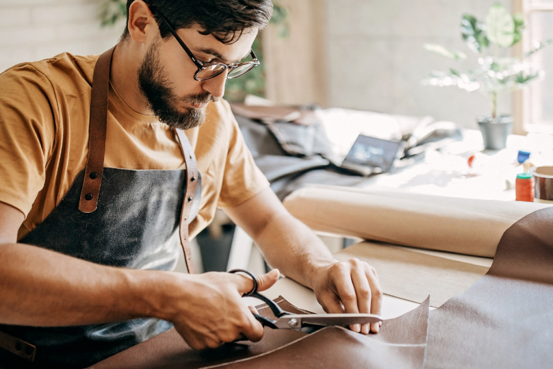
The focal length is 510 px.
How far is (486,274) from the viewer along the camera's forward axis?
3.28 feet

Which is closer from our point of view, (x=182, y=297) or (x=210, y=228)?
(x=182, y=297)

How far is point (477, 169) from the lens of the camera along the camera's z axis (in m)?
1.82

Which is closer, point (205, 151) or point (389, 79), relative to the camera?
point (205, 151)

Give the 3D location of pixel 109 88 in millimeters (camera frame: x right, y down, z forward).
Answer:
(-353, -202, 1072)

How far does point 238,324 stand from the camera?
788 mm

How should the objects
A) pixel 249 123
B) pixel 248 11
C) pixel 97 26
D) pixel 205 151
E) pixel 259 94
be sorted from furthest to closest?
1. pixel 259 94
2. pixel 97 26
3. pixel 249 123
4. pixel 205 151
5. pixel 248 11

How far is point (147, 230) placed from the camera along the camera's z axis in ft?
3.67

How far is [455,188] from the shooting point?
168 centimetres

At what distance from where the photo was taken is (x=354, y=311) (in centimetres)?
86

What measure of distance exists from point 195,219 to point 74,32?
196 cm

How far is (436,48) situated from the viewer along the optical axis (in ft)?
7.33

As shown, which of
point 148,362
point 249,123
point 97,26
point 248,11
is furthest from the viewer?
point 97,26

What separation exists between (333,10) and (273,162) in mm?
1664

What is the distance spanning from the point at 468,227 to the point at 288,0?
2.68 metres

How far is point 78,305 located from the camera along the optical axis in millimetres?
749

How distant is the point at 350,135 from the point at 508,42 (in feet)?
2.58

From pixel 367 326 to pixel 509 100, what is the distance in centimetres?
216

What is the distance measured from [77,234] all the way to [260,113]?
1530mm

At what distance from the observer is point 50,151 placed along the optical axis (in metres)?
0.94

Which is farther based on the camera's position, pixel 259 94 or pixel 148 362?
pixel 259 94

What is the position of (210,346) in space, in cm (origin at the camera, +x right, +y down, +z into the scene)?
(-10, 25, 78)

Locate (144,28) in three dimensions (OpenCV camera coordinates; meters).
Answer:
(-0.27, -0.32, 1.03)
